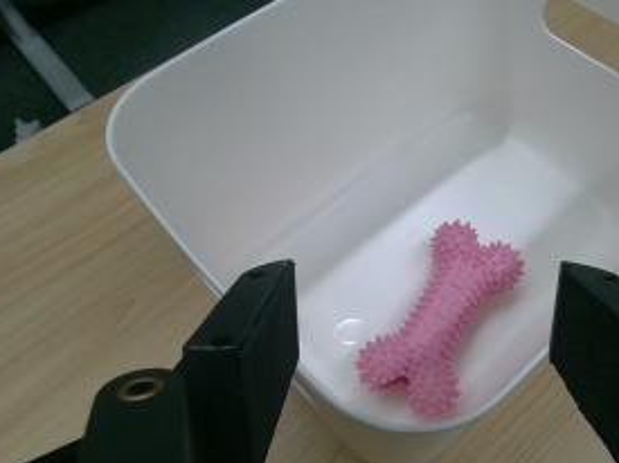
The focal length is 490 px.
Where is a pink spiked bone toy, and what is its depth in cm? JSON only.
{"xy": [442, 318], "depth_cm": 26.5}
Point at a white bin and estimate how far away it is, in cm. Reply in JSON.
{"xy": [239, 102], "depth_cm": 23.4}
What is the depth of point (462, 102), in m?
0.361
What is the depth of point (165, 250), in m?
0.322
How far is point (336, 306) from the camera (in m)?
0.303
